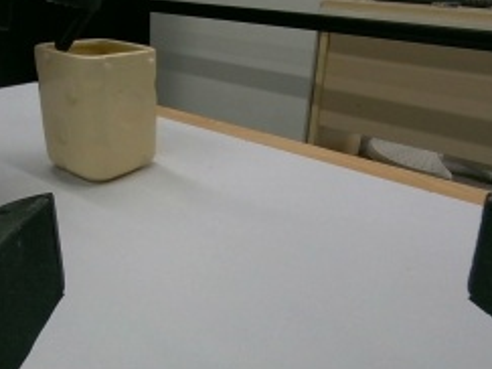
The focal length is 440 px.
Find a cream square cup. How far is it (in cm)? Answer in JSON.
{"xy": [96, 78], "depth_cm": 34.1}
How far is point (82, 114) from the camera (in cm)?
35.3
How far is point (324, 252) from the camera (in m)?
0.304
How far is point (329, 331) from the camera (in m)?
0.234
